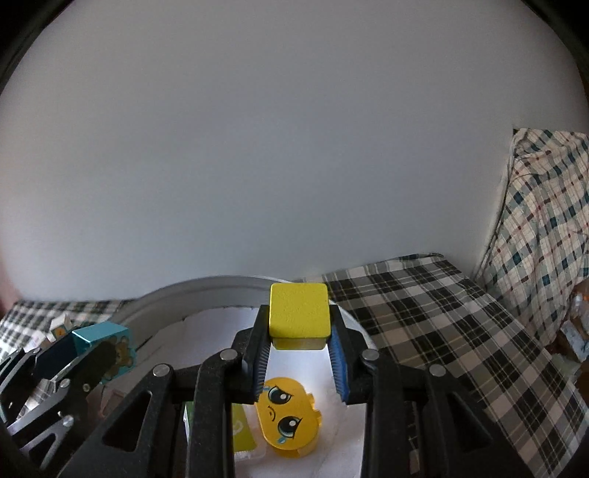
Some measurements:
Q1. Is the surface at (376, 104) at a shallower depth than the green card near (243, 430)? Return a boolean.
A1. False

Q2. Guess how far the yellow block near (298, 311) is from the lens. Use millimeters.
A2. 103 millimeters.

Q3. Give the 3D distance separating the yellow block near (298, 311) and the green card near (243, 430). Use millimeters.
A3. 99 millimeters.

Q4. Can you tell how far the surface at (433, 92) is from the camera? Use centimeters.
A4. 23.7 centimeters.

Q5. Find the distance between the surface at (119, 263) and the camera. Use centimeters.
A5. 28.1 centimeters.

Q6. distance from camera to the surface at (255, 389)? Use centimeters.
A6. 6.7 centimeters.

